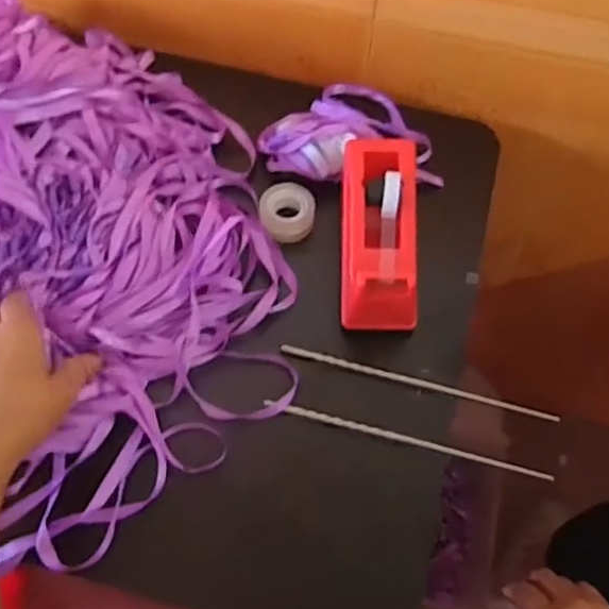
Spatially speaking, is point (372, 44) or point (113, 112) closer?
point (113, 112)

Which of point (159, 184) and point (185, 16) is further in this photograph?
point (185, 16)

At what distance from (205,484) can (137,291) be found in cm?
15.8

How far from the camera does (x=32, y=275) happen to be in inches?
19.15

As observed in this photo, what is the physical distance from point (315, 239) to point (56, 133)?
0.231 meters

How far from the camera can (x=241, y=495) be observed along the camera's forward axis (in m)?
0.467

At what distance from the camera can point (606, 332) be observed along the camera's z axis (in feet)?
4.158

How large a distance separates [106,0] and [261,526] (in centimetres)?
54.7

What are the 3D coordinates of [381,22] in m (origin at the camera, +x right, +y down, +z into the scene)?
(0.074, -0.267, 0.605)

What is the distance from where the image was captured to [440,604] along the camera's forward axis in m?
1.061

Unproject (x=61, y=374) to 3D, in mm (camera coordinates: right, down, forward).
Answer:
(-164, 48, 421)

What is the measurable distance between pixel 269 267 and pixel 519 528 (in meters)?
0.819

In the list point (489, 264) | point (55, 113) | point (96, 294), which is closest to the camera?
point (96, 294)

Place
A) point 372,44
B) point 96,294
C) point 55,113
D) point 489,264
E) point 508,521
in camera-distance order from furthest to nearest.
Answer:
point 508,521, point 489,264, point 372,44, point 55,113, point 96,294

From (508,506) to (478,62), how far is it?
2.516 feet

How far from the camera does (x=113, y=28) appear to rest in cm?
68.7

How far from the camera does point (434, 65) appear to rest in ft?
2.073

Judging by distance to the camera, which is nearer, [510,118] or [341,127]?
[341,127]

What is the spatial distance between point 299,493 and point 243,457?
0.051 metres

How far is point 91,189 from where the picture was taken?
497 mm

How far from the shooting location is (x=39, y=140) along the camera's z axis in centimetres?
51.2

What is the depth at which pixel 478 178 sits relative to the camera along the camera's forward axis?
1.937 feet

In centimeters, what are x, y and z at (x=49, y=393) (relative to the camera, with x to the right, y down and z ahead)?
(-16.4, 5.8, 40.2)
